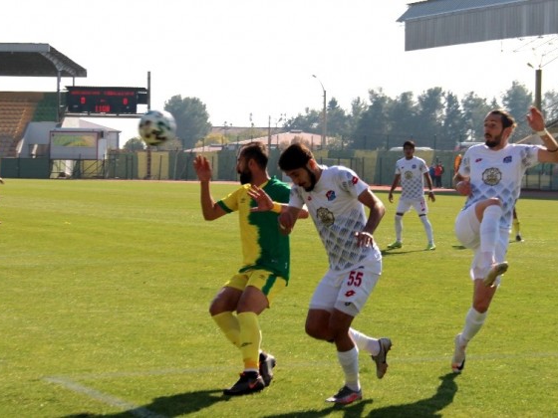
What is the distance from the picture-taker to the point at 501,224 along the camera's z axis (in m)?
9.04

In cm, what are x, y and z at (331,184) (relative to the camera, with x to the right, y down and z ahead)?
(37, -17, 774)

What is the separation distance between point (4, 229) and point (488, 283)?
1870 centimetres

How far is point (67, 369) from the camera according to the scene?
28.9ft

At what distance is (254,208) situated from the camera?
8.25m

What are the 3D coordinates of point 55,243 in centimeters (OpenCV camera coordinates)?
(-444, 68, 2184)

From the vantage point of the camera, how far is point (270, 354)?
9.30 meters

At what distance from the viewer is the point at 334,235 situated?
785 cm

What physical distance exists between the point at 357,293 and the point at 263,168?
1.42 meters

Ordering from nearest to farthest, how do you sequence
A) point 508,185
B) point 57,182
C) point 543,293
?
1. point 508,185
2. point 543,293
3. point 57,182

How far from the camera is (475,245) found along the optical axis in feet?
30.3

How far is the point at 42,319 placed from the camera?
452 inches

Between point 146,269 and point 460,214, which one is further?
point 146,269

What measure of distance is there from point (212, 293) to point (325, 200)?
6.45 meters

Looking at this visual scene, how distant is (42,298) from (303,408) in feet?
21.4

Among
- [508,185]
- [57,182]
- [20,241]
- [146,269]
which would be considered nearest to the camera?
[508,185]

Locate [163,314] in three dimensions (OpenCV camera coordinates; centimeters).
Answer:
(-125, 115, 1192)

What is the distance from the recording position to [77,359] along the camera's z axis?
9.25 m

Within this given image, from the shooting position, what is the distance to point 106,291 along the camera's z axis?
46.2ft

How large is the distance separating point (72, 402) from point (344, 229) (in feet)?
7.42

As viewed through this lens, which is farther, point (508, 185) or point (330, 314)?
point (508, 185)

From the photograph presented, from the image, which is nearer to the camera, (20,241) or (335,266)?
(335,266)

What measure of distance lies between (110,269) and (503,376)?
9431mm
